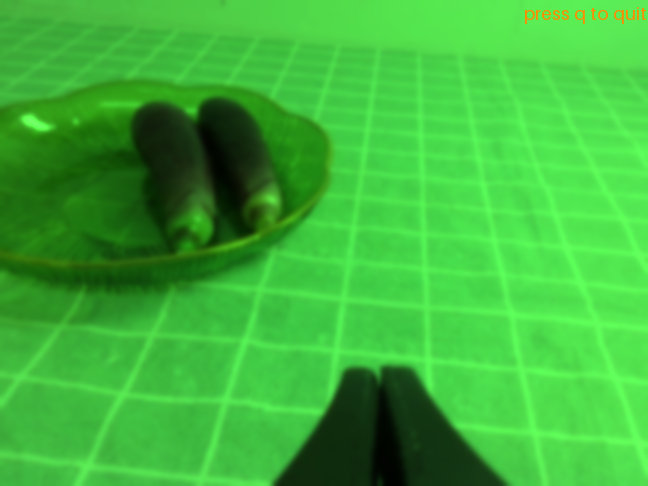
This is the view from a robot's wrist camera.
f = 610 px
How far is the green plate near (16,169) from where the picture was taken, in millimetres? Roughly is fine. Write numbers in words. Four hundred forty-five millimetres
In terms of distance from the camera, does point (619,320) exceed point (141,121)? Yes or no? No
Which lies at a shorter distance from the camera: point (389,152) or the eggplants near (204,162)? The eggplants near (204,162)
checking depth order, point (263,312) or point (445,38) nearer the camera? Point (263,312)
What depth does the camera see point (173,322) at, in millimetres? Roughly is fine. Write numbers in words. Three hundred thirty-five millimetres
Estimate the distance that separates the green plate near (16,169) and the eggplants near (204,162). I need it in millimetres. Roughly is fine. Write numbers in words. One hundred thirty-eight millimetres
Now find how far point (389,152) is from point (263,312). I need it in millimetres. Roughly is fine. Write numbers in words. Two hundred thirty millimetres
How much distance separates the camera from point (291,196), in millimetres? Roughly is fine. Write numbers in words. Four hundred twenty-five millimetres
